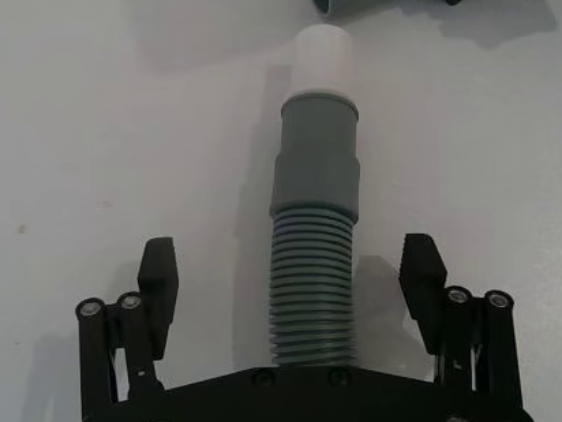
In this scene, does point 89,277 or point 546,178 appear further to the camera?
point 546,178

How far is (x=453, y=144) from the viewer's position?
162 mm

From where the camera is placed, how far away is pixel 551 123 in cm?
17.2

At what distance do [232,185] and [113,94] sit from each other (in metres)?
0.043

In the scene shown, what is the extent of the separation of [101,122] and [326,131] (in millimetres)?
62

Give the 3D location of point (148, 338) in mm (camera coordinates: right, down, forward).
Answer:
(-30, 28, 121)

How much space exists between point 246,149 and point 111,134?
0.037 metres

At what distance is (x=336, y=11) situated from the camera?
16.6 cm

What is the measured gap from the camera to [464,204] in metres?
0.155

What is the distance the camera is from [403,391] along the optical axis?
0.098 m

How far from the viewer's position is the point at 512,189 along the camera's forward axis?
0.160 metres

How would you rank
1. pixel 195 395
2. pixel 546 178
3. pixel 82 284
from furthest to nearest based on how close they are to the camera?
1. pixel 546 178
2. pixel 82 284
3. pixel 195 395

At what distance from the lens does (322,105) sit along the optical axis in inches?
5.37

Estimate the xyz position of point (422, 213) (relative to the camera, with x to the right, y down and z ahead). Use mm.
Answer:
(40, 1, 152)

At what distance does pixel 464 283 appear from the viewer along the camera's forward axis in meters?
0.146

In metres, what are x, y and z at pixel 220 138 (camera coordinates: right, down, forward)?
(-0.017, -0.020, 0.149)

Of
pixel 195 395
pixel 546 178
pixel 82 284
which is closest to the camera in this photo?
pixel 195 395

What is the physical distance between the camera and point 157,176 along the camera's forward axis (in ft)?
0.465

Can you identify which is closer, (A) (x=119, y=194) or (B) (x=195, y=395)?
(B) (x=195, y=395)

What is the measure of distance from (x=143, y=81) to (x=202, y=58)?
19mm

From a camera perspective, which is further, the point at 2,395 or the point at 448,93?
the point at 448,93

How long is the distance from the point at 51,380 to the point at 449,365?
0.088 m
